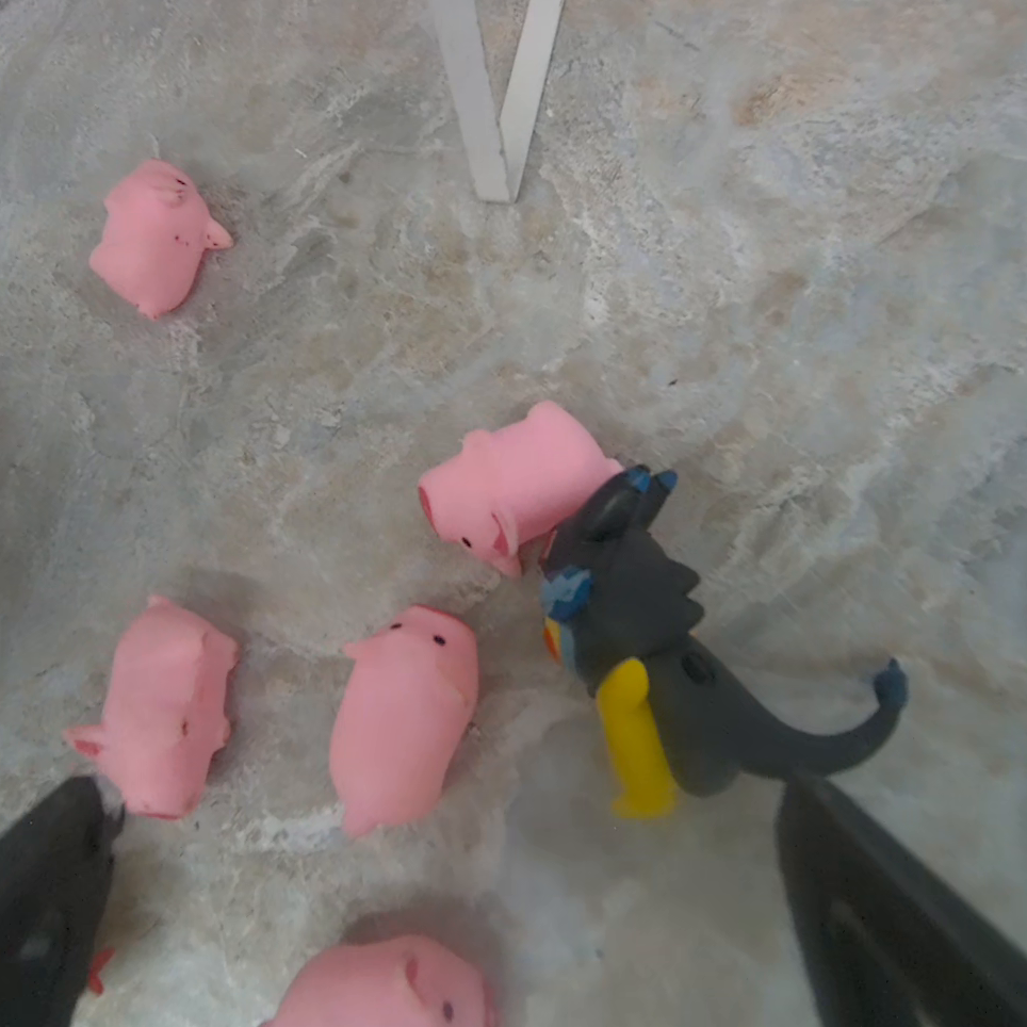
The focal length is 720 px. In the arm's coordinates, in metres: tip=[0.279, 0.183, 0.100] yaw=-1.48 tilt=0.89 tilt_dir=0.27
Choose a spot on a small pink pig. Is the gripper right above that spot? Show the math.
Small pink pig: pixel (162, 731)
Going straight down, the gripper lands at: (535, 785)
Offset right in the image ≈ -0.085 m
Offset up in the image ≈ 0.011 m
Image right, in the arm's axes = (cos(yaw), sin(yaw)) = (cos(-1.48), sin(-1.48)) = (0.091, -0.996)
Image up, in the arm's axes = (-sin(yaw), cos(yaw)) = (0.996, 0.091)
Move = offset right · image right + offset up · image up = -0.085 · (0.091, -0.996) + 0.011 · (0.996, 0.091) = (0.003, 0.086) m
Goal = tip + move = (0.279, 0.183) + (0.003, 0.086) = (0.282, 0.269) m
Length of the move = √(0.003² + 0.086²) = 0.086 m
Lined up (within 0.02 m)? 0.086 ≥ 0.02, so no
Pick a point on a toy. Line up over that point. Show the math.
Toy: pixel (410, 695)
Going straight down, the gripper lands at: (535, 785)
Offset right in the image ≈ -0.024 m
Offset up in the image ≈ 0.018 m
Image right, in the arm's axes = (cos(yaw), sin(yaw)) = (cos(-1.48), sin(-1.48)) = (0.091, -0.996)
Image up, in the arm's axes = (-sin(yaw), cos(yaw)) = (0.996, 0.091)
Move = offset right · image right + offset up · image up = -0.024 · (0.091, -0.996) + 0.018 · (0.996, 0.091) = (0.016, 0.026) m
Goal = tip + move = (0.279, 0.183) + (0.016, 0.026) = (0.295, 0.209) m
Length of the move = √(0.016² + 0.026²) = 0.031 m
Lined up to begin with (within 0.02 m)? 0.031 ≥ 0.02, so no
